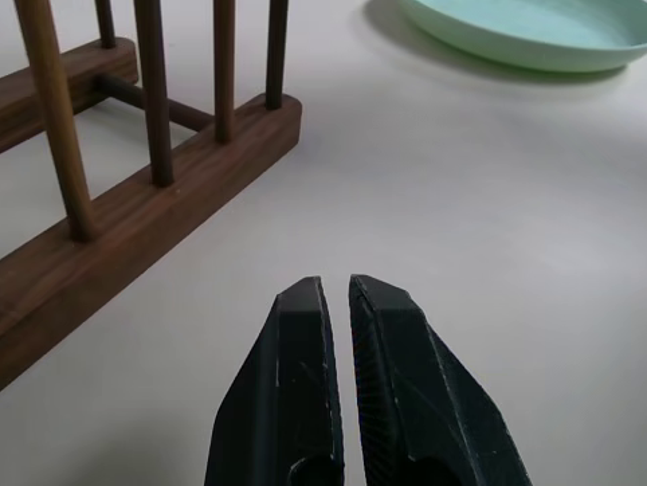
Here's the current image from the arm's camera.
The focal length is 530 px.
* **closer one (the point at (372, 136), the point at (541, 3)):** The point at (372, 136)
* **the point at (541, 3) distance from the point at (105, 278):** 436 millimetres
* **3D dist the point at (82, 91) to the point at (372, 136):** 145 millimetres
